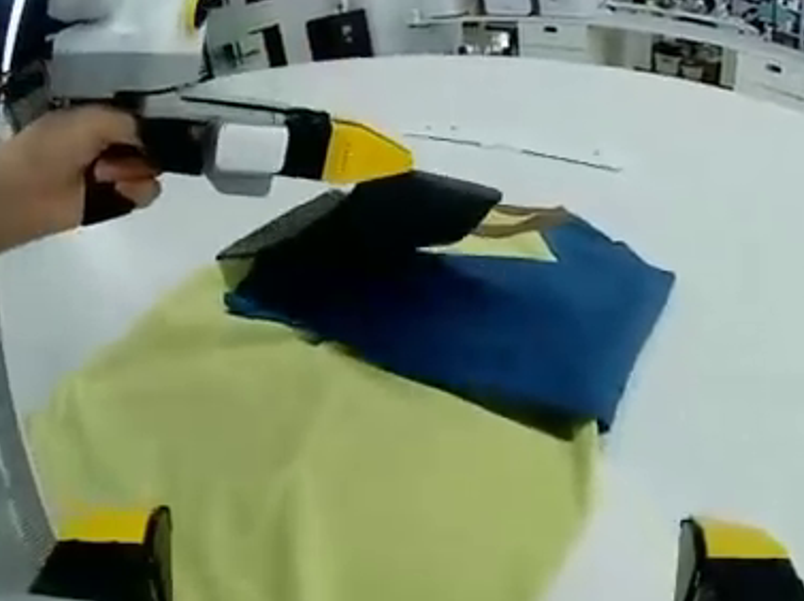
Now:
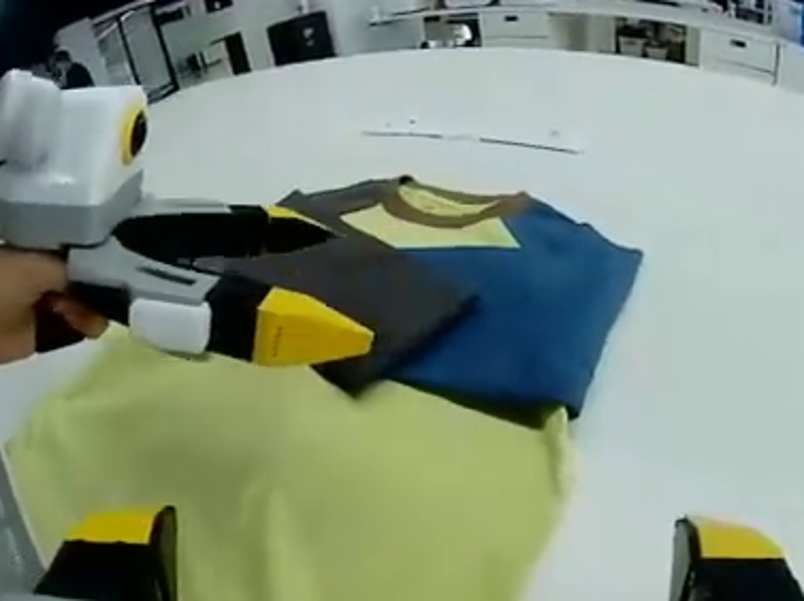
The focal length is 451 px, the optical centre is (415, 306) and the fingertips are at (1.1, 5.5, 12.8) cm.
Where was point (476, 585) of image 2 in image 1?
[499, 590]
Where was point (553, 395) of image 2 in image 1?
[584, 409]
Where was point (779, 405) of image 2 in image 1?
[797, 431]
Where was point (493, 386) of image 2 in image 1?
[526, 396]
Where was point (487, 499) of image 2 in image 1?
[514, 506]
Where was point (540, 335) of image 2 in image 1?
[573, 349]
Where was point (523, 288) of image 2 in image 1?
[558, 301]
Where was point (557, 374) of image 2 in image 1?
[589, 388]
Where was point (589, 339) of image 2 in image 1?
[621, 357]
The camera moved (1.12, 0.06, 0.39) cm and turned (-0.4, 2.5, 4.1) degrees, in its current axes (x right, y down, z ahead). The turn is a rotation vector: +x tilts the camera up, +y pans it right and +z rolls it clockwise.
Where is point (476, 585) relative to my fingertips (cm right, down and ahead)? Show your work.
Match in image 1: (499, 590)
Lens distortion: too large to triangulate
Depth by eye ≈ 16.0 cm
Right of the camera ≈ 2.5 cm
Down from the camera ≈ 11.6 cm
From the fingertips = (right, down, depth) − fingertips = (2.5, 11.6, 16.0) − (1.1, 5.5, 12.8) = (1.4, 6.1, 3.2) cm
Would closing now pinch that exact spot? no
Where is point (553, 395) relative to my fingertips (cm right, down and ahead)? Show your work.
Match in image 1: (584, 409)
Lens distortion: too large to triangulate
Depth by eye ≈ 21.3 cm
Right of the camera ≈ 6.8 cm
Down from the camera ≈ 4.4 cm
From the fingertips = (right, down, depth) − fingertips = (6.8, 4.4, 21.3) − (1.1, 5.5, 12.8) = (5.7, -1.1, 8.5) cm
Would closing now pinch that exact spot? no
